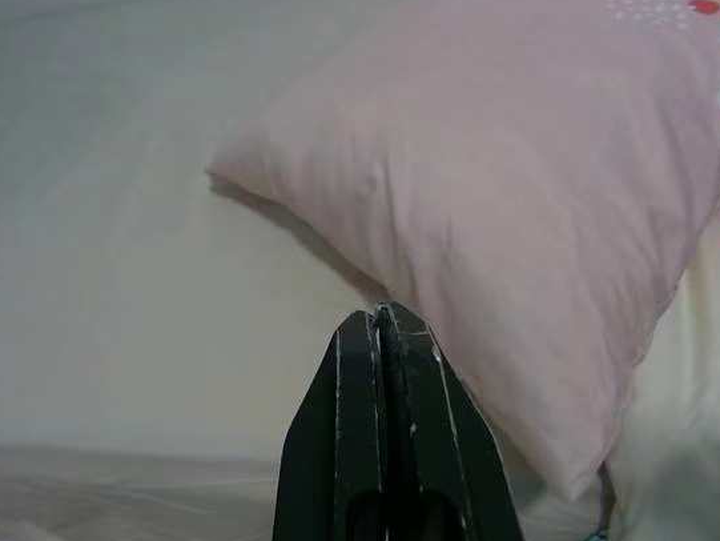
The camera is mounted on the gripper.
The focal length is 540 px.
Q1. Depth reading at pixel [362, 375]? Tell me briefly.
A1. The photo places pixel [362, 375] at a depth of 8.1 cm.

Q2. Is pixel [198, 335] nearer the camera than pixel [336, 395] is? Yes or no?
A2. no

Q3. Could you estimate how far pixel [83, 21] is from the camera? Use a full sentence.
A3. Seen from the camera, pixel [83, 21] lies at a depth of 89.7 cm.

Q4. closest to cam between pixel [85, 453] and pixel [277, 260]? Use a full sentence.
A4. Comparing how far pixel [85, 453] and pixel [277, 260] are from the camera, the nearer is pixel [85, 453].

Q5. Less than 58 cm between the lens and pixel [193, 367]? Yes or no?
A5. yes

Q6. Not the pixel distance, the real one: how far is pixel [83, 21] from pixel [336, 395]? Use a full sentence.
A6. The actual distance between pixel [83, 21] and pixel [336, 395] is close to 104.5 cm.

